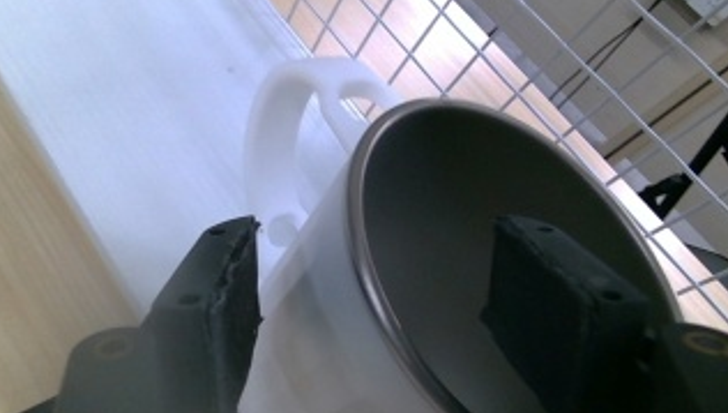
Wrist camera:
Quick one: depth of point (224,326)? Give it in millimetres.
The range from the camera to point (224,326) is 73 millimetres.
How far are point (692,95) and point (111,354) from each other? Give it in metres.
The estimated distance from point (111,354) to point (692,95) is 1.685 metres.
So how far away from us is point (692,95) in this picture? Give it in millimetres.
From the viewpoint of this photo, point (692,95) is 1431 millimetres away.
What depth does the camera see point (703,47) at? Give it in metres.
The z-distance from the camera to point (703,47) is 1.402 metres.
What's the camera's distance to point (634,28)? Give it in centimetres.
From the lens, point (634,28) is about 146.4 centimetres away.
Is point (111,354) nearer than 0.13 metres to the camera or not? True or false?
True.
